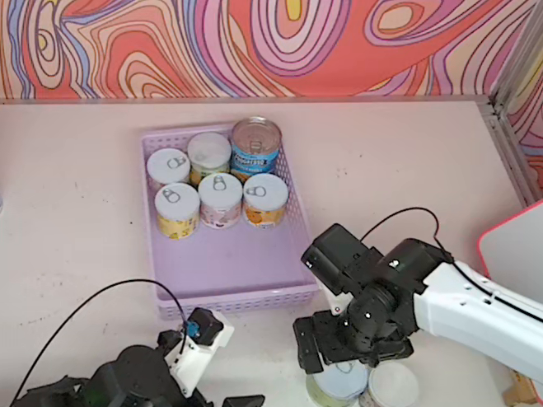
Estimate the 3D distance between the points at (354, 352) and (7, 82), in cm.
84.8
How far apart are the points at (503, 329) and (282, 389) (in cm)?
43.3
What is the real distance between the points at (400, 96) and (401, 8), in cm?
22.6
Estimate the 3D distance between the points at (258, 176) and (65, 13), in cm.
46.0
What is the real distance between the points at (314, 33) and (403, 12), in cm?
16.4
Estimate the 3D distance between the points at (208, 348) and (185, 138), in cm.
48.0
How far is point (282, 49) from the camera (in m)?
1.18
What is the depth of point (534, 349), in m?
0.49
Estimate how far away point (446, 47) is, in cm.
117.6
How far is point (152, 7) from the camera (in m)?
1.10
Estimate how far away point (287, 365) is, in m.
0.89
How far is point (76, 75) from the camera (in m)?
1.22
